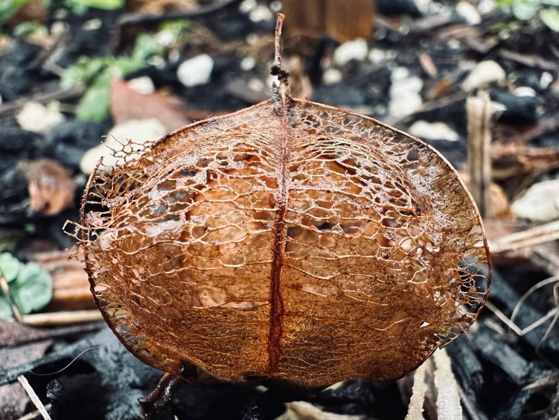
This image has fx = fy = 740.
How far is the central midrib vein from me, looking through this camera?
About 6.4 cm.

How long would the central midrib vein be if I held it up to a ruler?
About 2.4 cm.

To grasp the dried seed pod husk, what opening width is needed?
I'd estimate 3.8 cm.

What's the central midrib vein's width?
Probably around 0.1 cm.

